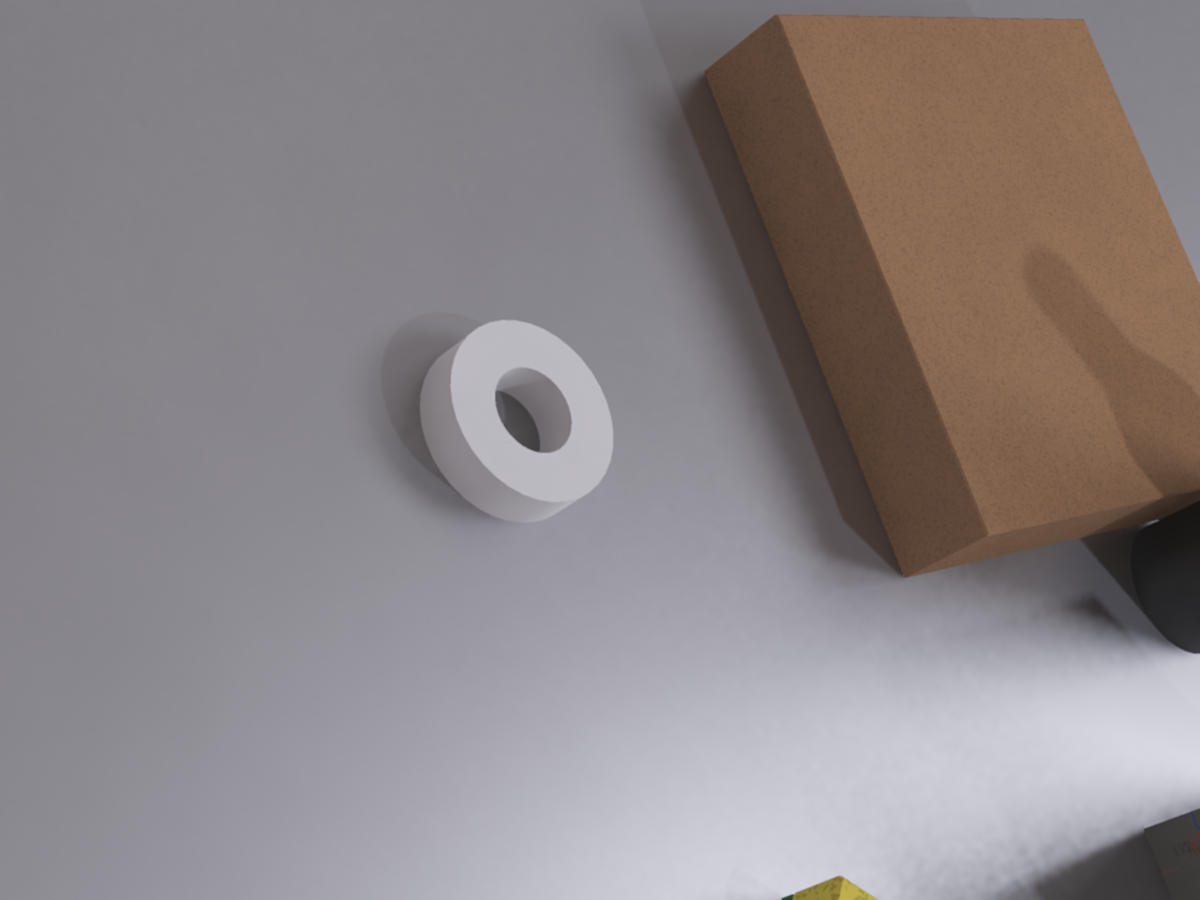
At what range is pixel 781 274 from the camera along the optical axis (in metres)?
0.95

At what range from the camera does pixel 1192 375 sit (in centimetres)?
101.7

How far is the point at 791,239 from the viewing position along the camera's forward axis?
3.111ft

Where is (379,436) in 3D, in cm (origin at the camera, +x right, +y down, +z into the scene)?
(-7.3, -0.4, 79.6)

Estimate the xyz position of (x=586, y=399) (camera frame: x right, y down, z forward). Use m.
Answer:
(-0.005, -0.018, 0.833)

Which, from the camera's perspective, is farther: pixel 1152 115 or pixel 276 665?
pixel 1152 115

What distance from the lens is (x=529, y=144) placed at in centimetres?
89.5

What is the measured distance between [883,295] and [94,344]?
319 millimetres

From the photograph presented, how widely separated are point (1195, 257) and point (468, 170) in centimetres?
42.9

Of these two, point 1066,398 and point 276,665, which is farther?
point 1066,398

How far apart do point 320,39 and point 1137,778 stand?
17.12 inches

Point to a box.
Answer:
[975,273]

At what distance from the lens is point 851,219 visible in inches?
36.39

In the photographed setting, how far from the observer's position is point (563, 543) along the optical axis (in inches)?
32.53

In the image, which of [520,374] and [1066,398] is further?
[1066,398]

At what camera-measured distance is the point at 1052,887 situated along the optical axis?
908mm

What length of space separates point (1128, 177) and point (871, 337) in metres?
0.19

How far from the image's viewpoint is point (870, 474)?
36.68 inches
